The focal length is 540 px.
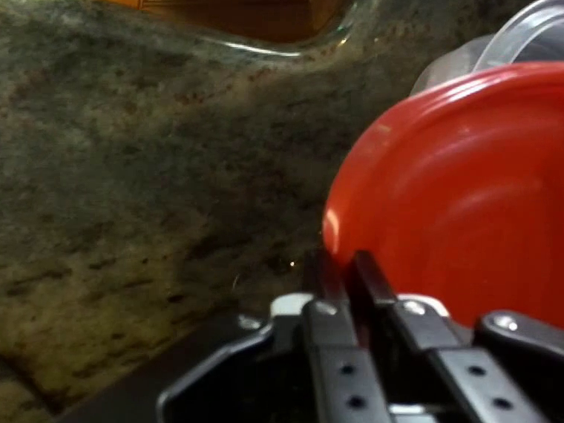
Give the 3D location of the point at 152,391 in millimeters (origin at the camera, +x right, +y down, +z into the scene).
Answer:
(-23, 32, 94)

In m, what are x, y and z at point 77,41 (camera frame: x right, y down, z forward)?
(-0.101, -0.084, 0.263)

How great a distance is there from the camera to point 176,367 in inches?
4.00

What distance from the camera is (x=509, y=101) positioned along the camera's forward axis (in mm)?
185

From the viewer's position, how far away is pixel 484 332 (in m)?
0.122

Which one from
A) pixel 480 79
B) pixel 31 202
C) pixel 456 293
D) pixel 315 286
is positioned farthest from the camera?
pixel 31 202

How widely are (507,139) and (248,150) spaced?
161 millimetres

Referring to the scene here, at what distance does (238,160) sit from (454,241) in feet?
0.504

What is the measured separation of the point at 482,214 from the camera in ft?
0.670

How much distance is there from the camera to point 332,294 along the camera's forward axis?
139mm

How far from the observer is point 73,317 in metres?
0.309

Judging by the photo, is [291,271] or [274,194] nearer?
[274,194]

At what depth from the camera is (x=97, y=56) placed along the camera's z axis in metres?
0.270

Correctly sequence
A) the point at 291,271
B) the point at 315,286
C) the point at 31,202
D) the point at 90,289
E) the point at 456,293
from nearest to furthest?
the point at 315,286, the point at 456,293, the point at 31,202, the point at 90,289, the point at 291,271

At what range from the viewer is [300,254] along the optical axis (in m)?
0.364

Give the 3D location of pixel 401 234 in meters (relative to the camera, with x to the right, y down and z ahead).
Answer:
(0.039, 0.008, 0.183)

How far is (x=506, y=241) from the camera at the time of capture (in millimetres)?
216

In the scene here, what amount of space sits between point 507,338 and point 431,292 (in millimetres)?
86

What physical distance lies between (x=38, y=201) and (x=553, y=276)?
0.807 ft

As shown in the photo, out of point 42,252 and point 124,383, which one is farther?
point 42,252

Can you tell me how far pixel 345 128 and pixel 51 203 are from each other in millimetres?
180

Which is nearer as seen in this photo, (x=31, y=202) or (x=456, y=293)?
(x=456, y=293)

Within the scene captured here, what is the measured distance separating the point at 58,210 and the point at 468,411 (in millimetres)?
249
